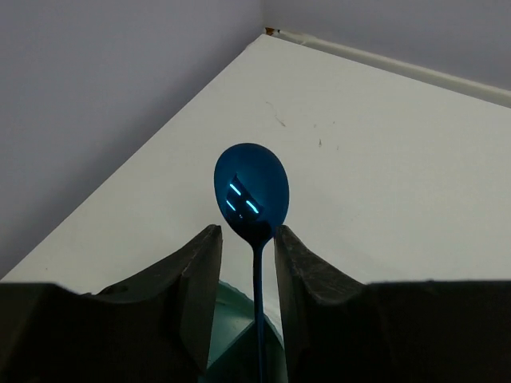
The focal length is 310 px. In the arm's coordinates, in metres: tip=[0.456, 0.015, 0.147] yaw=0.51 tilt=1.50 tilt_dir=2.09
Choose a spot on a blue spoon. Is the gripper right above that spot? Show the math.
Blue spoon: pixel (252, 191)
Where the gripper would land: (245, 230)
Offset right in the picture ≈ 0.006 m
Offset up in the picture ≈ 0.013 m
Picture right, in the arm's axes = (cos(yaw), sin(yaw)) = (cos(0.51), sin(0.51)) = (0.873, 0.488)
Picture up, in the arm's axes = (-sin(yaw), cos(yaw)) = (-0.488, 0.873)
Move = offset right × picture right + offset up × picture up = 0.006 × (0.873, 0.488) + 0.013 × (-0.488, 0.873) = (-0.001, 0.014) m
Target = tip + move = (0.456, 0.015) + (-0.001, 0.014) = (0.455, 0.029) m
Distance to move = √((-0.001)² + 0.014²) = 0.014 m
Lined up (within 0.02 m)? 0.014 < 0.02, so yes
